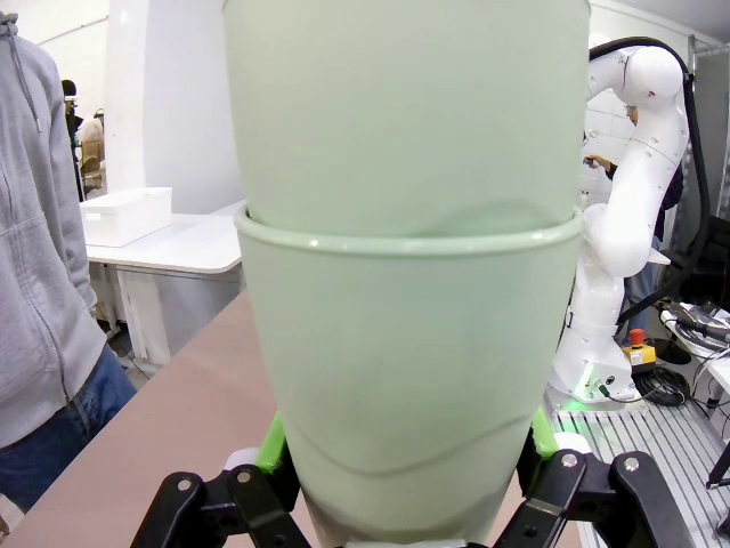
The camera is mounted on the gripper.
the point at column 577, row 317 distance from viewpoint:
0.781 metres
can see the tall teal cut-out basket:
no
